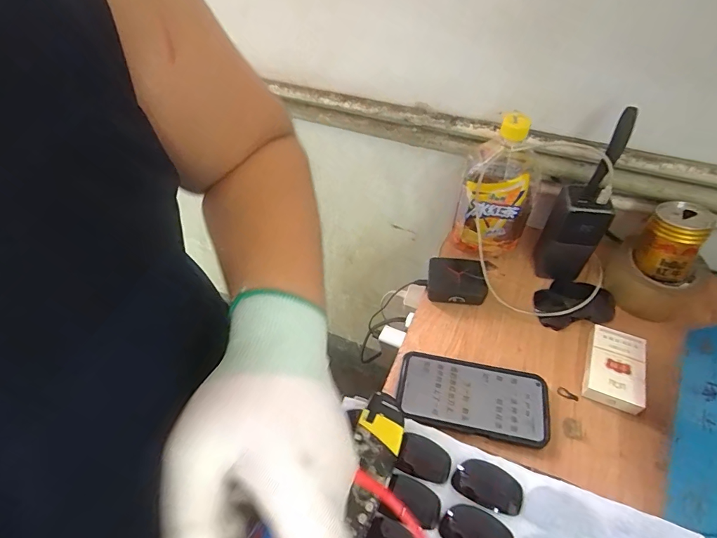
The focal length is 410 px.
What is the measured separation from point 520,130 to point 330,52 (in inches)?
11.32

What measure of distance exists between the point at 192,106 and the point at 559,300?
49.3 centimetres

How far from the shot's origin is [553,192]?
1.913 ft

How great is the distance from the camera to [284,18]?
21.89 inches

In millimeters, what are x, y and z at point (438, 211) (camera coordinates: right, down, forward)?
(139, -99, 716)

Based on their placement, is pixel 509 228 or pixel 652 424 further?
pixel 509 228

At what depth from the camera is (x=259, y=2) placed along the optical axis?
55.4 centimetres

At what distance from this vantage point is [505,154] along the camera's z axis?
0.541 meters

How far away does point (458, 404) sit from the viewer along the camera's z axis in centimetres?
45.9

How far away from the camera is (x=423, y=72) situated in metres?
0.548

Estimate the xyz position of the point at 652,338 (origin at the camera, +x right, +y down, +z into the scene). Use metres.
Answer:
(0.364, 0.085, 0.512)

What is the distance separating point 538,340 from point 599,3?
0.361 m

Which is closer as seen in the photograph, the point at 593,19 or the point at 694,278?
the point at 593,19

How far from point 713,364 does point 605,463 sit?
143 millimetres

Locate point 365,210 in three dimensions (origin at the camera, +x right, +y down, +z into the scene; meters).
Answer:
(0.014, -0.112, 0.791)

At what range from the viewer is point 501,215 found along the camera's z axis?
53.0cm

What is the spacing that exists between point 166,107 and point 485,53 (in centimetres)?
40.0

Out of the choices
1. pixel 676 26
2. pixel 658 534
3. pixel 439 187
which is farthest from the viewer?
pixel 439 187

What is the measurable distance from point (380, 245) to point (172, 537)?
0.712m

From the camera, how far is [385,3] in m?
0.492

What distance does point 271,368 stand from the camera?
20.7cm

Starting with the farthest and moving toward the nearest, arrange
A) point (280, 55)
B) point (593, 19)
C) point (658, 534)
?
1. point (280, 55)
2. point (593, 19)
3. point (658, 534)
